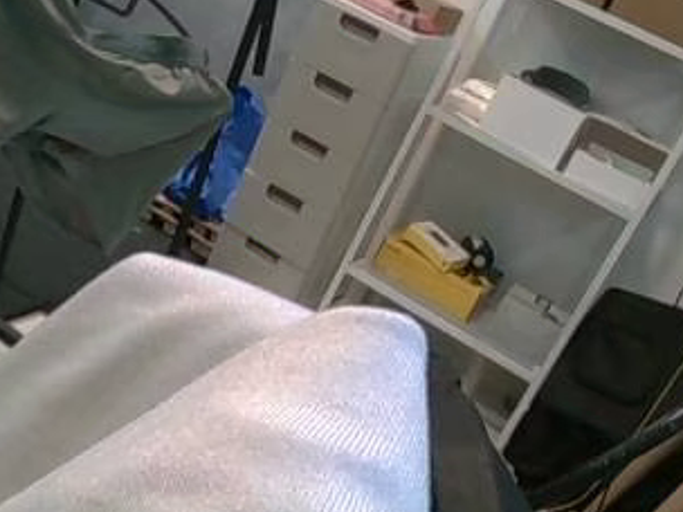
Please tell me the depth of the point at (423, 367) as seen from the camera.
About 10.1 cm

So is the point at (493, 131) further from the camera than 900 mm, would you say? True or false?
True

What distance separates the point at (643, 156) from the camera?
About 195.1 cm

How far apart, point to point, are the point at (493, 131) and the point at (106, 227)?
About 110.7 cm

